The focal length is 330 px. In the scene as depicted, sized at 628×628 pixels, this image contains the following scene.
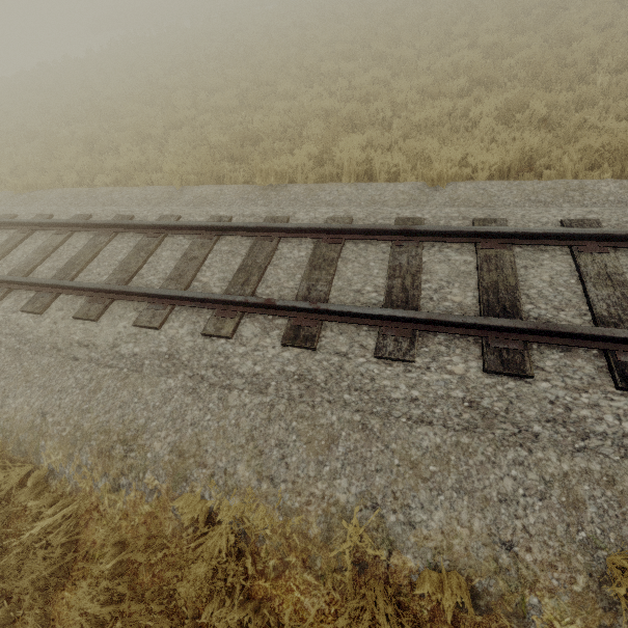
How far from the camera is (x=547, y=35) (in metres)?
10.6

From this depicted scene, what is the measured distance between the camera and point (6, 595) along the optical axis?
132 inches

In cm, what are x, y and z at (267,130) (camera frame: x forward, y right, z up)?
(878, -125, 493)

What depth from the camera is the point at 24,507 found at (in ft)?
12.5

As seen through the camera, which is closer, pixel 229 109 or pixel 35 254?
pixel 35 254

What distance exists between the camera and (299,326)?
157 inches

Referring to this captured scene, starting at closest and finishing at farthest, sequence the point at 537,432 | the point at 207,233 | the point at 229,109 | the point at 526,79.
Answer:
1. the point at 537,432
2. the point at 207,233
3. the point at 526,79
4. the point at 229,109

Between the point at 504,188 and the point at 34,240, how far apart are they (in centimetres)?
874

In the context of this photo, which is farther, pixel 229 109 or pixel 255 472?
pixel 229 109

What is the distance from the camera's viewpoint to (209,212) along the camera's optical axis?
6.12 m

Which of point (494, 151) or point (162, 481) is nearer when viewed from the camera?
point (162, 481)

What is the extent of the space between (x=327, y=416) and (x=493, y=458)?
5.03 ft

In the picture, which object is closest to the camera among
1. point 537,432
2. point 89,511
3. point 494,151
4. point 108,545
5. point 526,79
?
point 537,432

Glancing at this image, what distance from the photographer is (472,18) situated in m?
13.6

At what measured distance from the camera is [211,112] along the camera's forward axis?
10505 mm

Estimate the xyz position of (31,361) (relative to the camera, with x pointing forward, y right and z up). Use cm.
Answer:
(459, -394, -66)

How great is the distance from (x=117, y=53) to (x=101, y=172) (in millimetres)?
17327

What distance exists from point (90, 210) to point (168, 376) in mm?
5130

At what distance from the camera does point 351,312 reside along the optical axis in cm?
380

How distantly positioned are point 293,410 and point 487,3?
18411mm

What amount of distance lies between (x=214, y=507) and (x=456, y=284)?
141 inches

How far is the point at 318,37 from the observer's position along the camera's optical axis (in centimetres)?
1435

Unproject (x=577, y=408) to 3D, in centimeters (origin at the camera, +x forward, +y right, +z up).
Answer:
(301, 235, -84)
